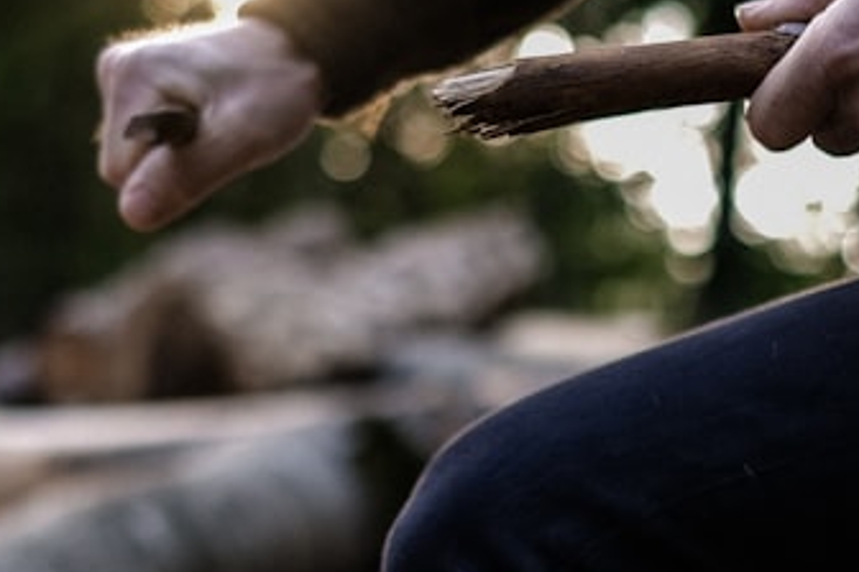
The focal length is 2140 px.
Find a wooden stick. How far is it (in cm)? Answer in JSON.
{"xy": [609, 82], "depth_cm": 69.7}
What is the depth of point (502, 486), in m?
0.71
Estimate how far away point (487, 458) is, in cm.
72.4
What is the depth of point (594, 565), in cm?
69.7
